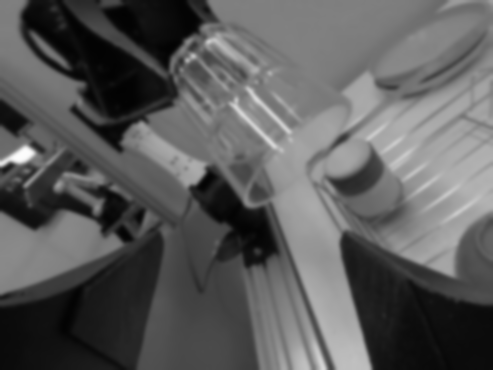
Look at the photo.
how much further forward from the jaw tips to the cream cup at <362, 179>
15.6 cm
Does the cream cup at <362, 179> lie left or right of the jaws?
right
